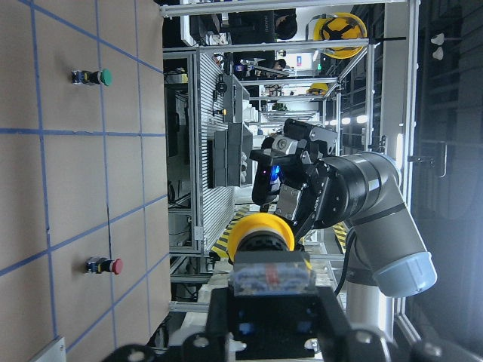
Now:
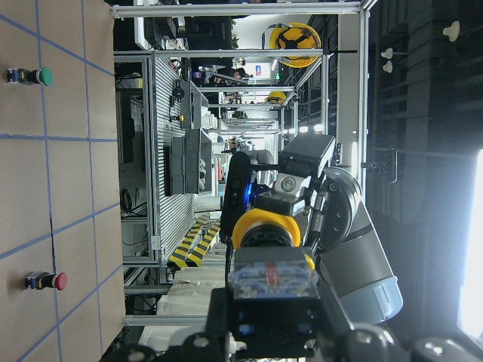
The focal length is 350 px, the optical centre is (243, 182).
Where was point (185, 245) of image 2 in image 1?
[225, 236]
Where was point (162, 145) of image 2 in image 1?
[206, 139]
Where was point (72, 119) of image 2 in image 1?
[126, 116]
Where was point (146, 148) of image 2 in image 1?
[191, 142]
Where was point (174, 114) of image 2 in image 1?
[217, 108]
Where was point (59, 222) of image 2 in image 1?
[114, 212]
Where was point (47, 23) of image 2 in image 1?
[104, 26]
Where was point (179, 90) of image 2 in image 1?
[222, 85]
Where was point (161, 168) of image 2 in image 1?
[204, 161]
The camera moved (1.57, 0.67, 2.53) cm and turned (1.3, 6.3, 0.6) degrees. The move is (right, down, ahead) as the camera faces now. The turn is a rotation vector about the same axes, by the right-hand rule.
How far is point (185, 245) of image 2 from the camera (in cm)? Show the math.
In image 1: (225, 236)
Lens distortion: small
Corrected for the turn = (225, 236) rotated by (-1.3, -6.3, -0.6) degrees = (187, 245)
Parallax in x = 187 − 185 = 2 px, too small to triangulate
Depth ≈ 223.9 cm
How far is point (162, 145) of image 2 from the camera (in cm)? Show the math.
In image 1: (206, 139)
Lens distortion: small
Corrected for the turn = (206, 139) rotated by (-1.3, -6.3, -0.6) degrees = (166, 147)
Parallax in x = 166 − 162 = 4 px, too small to triangulate
Depth ≈ 196.1 cm
